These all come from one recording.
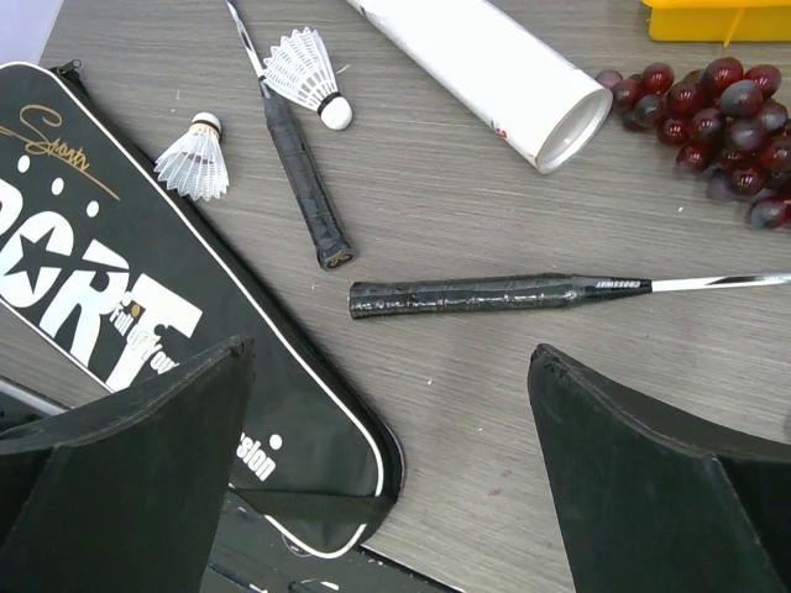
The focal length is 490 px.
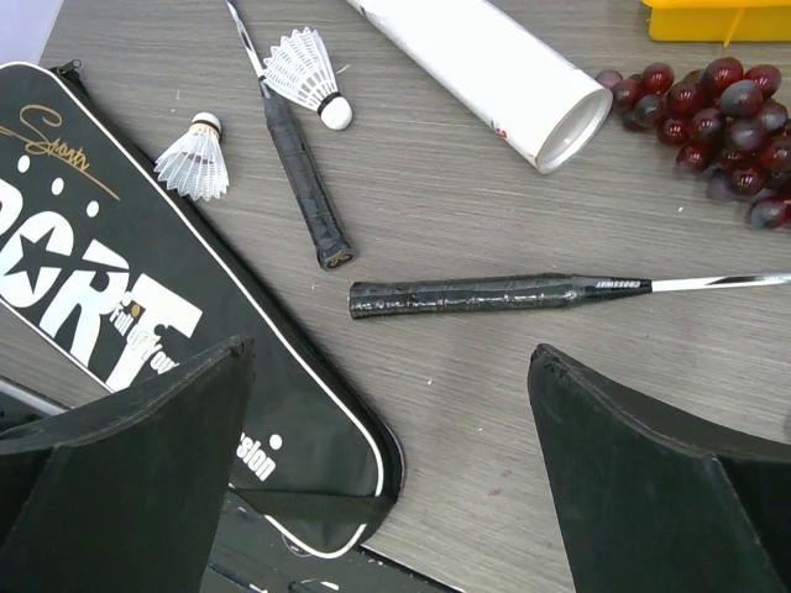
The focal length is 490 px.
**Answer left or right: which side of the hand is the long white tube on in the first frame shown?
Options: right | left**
right

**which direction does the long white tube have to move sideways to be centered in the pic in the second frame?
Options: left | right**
left

